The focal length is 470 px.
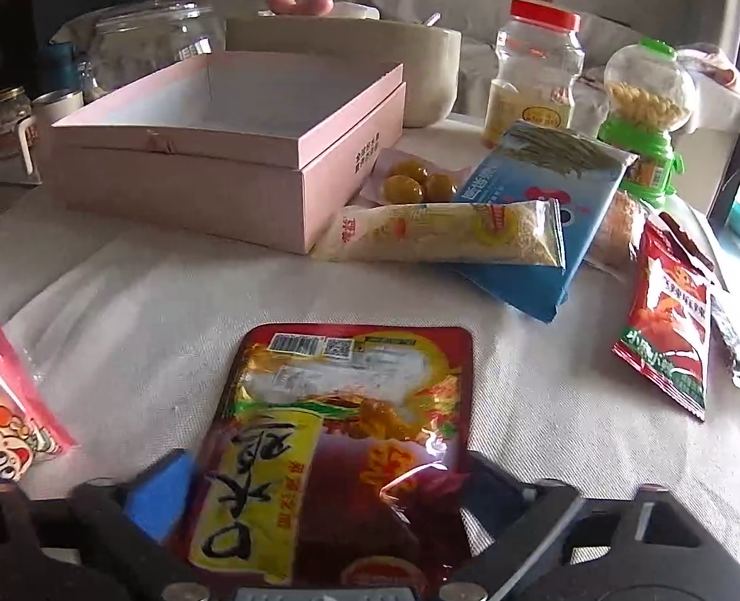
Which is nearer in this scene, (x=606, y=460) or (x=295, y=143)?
(x=606, y=460)

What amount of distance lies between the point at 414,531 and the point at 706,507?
13.6cm

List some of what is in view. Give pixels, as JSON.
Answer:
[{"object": "red pouch", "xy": [331, 455]}]

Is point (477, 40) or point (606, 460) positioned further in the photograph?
point (477, 40)

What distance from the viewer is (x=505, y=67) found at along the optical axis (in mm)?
380

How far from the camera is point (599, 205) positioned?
0.233 metres

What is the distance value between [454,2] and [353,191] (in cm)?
191.7

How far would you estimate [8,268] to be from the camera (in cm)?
23.5

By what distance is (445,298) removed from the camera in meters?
0.234

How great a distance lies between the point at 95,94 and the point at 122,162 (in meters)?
0.551

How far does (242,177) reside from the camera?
23.6 centimetres

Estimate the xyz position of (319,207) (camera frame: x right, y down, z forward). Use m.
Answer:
(-0.027, -0.052, 0.257)

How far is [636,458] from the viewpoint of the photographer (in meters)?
0.166

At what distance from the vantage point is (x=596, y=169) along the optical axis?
24.8 cm

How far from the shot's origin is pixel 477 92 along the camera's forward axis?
1.367 metres

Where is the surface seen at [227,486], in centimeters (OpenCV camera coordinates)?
(-4.2, 5.6, 12.8)

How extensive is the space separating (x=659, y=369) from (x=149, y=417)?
0.229 metres

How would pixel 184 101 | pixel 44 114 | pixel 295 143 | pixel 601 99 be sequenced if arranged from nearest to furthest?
pixel 295 143, pixel 184 101, pixel 44 114, pixel 601 99
